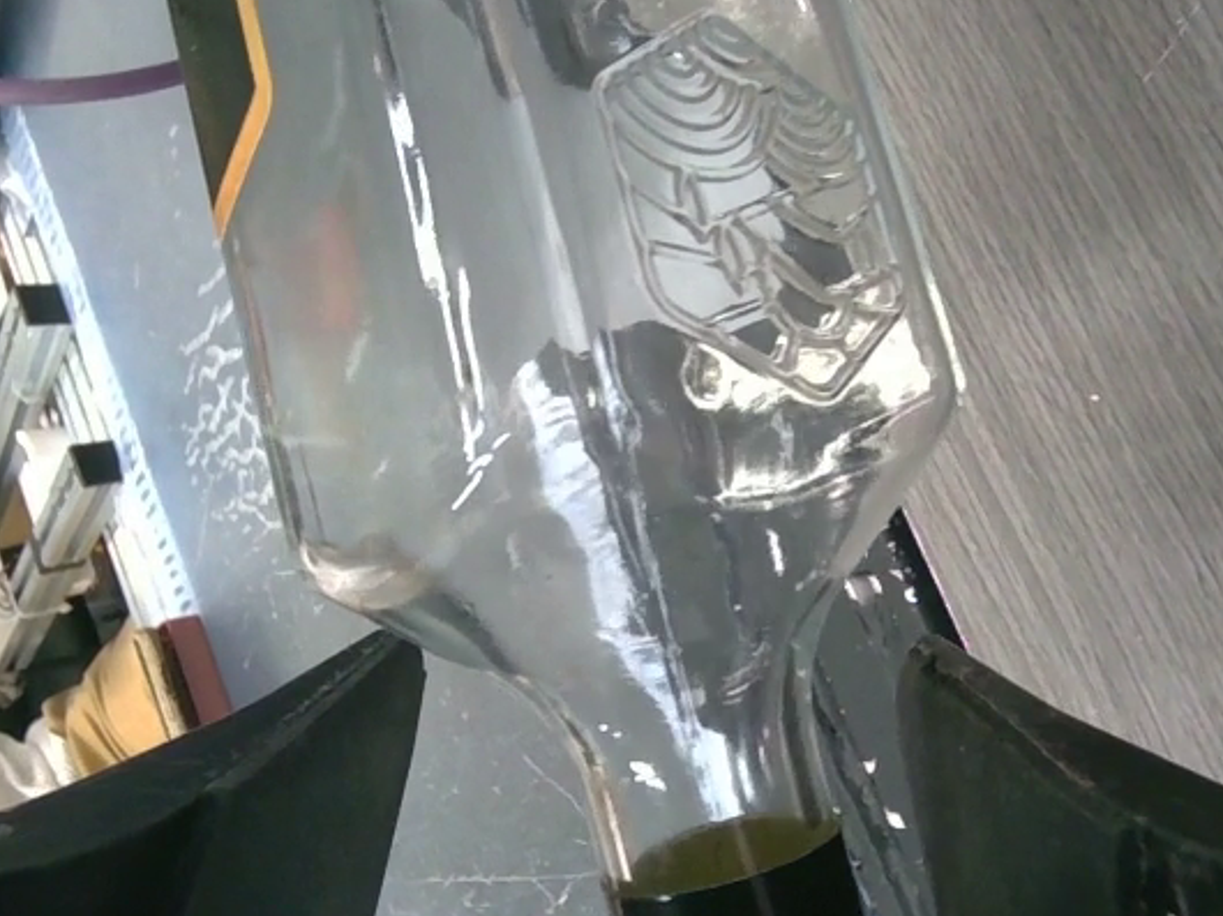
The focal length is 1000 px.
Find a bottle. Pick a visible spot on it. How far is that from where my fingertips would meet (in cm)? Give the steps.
Where the fingertips would meet: at (650, 650), depth ≈ 14.9 cm
Bottle: at (605, 368), depth ≈ 9.7 cm
Forward = object depth − fingertip depth = 9.7 − 14.9 = -5.2 cm
Right of the fingertips ≈ -0.3 cm
Down from the fingertips ≈ -3.4 cm
Straight-line distance = √(forward² + right² + down²) = √((-5.2)² + (-0.3)² + (-3.4)²) = 6.2 cm
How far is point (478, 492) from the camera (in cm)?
9.9
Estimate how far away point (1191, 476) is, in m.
0.213
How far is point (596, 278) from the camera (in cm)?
9.6
